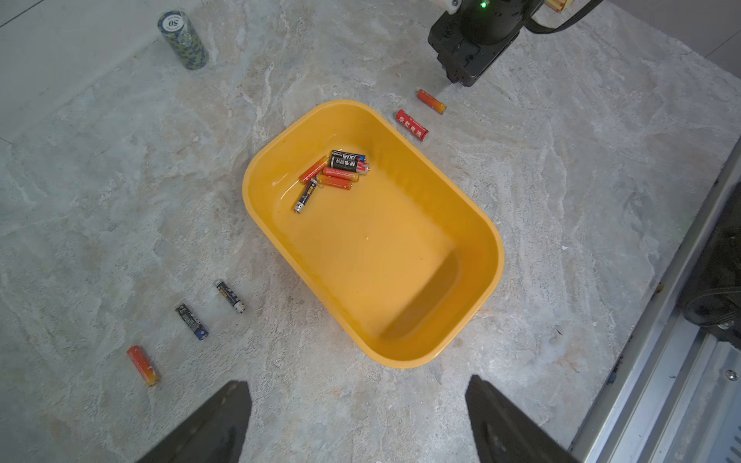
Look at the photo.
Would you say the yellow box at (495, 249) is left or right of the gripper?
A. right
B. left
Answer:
A
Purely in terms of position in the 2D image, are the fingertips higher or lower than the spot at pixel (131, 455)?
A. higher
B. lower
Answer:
A
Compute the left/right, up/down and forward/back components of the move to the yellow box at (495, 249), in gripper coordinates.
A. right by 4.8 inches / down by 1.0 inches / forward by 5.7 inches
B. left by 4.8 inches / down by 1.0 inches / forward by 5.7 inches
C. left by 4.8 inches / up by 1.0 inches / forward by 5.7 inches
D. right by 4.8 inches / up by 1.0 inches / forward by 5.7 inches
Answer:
A
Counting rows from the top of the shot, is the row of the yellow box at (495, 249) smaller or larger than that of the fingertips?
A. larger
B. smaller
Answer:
B
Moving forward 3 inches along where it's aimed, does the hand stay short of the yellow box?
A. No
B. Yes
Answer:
B
